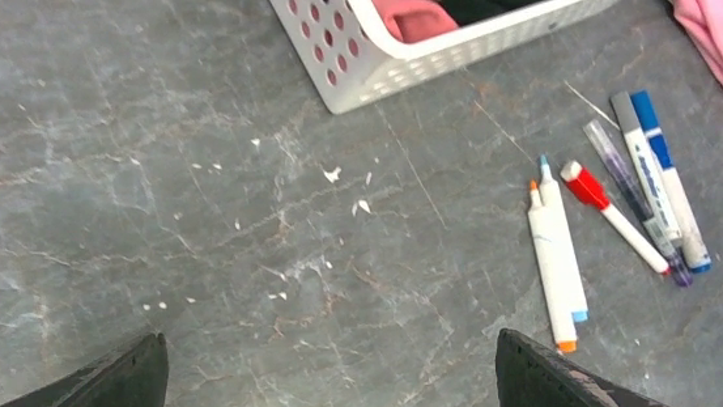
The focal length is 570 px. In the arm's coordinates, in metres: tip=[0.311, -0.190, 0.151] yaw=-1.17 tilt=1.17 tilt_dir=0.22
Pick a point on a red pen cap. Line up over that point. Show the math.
Red pen cap: pixel (587, 190)
Spot straight below the gripper: (221, 377)
Offset right in the image ≈ 0.240 m
Offset up in the image ≈ 0.130 m
Image right, in the arm's axes = (cos(yaw), sin(yaw)) = (cos(-1.17), sin(-1.17)) = (0.390, -0.921)
Image up, in the arm's axes = (-sin(yaw), cos(yaw)) = (0.921, 0.390)
Move = offset right × image right + offset up × image up = 0.240 × (0.390, -0.921) + 0.130 × (0.921, 0.390) = (0.213, -0.170) m
Target = tip + move = (0.311, -0.190) + (0.213, -0.170) = (0.524, -0.360) m
Distance to move = √(0.213² + (-0.170)²) = 0.273 m
Already lined up (within 0.02 m)? 0.273 ≥ 0.02, so no
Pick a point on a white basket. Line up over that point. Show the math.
White basket: pixel (364, 66)
Spot straight below the gripper: (221, 377)
Offset right in the image ≈ 0.050 m
Offset up in the image ≈ 0.145 m
Image right, in the arm's axes = (cos(yaw), sin(yaw)) = (cos(-1.17), sin(-1.17)) = (0.390, -0.921)
Image up, in the arm's axes = (-sin(yaw), cos(yaw)) = (0.921, 0.390)
Move = offset right × image right + offset up × image up = 0.050 × (0.390, -0.921) + 0.145 × (0.921, 0.390) = (0.153, 0.010) m
Target = tip + move = (0.311, -0.190) + (0.153, 0.010) = (0.464, -0.180) m
Distance to move = √(0.153² + 0.010²) = 0.153 m
Already lined up (within 0.02 m)? 0.153 ≥ 0.02, so no
